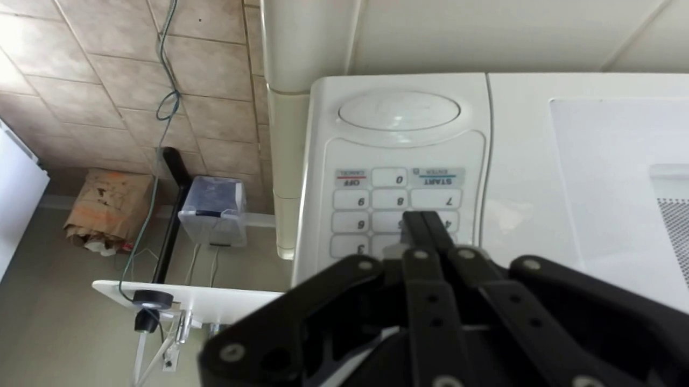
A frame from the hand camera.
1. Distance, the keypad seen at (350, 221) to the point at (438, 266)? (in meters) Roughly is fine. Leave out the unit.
0.07
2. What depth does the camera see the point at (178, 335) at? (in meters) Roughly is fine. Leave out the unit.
1.92
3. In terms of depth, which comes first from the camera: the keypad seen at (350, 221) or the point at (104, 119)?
keypad seen at (350, 221)
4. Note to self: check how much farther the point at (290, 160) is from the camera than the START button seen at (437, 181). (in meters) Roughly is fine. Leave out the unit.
0.14
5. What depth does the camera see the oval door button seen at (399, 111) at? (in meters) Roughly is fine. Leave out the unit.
0.21
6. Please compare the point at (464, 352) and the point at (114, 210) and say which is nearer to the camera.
point at (464, 352)
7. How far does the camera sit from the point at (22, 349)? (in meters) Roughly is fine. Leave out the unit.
1.98
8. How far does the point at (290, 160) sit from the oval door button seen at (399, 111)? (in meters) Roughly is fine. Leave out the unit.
0.15
